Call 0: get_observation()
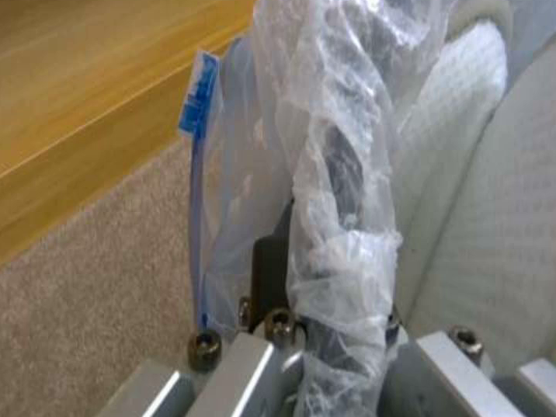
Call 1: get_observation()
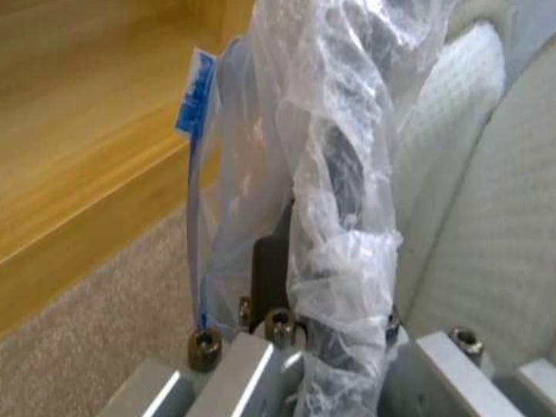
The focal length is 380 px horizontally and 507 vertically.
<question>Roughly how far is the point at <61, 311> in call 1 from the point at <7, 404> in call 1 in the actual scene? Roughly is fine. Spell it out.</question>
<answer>Eighty-six millimetres.</answer>
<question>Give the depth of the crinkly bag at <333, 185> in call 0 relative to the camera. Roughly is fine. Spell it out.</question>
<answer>One hundred four millimetres.</answer>
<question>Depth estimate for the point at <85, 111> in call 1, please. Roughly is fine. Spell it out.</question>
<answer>Four hundred fifty-six millimetres.</answer>
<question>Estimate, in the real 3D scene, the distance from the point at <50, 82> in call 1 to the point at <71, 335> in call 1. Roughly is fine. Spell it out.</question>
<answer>Two hundred thirty-five millimetres.</answer>
